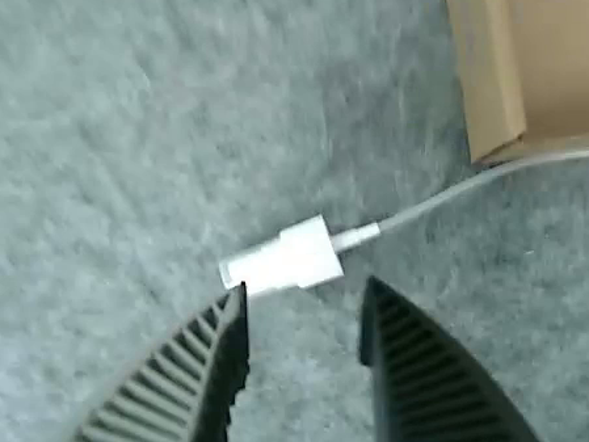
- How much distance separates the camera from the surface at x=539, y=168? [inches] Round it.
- 8 inches.
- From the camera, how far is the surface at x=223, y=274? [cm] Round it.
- The depth is 22 centimetres.
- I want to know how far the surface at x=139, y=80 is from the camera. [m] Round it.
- 0.23 metres, roughly.
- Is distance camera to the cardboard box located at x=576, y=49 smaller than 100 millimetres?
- no
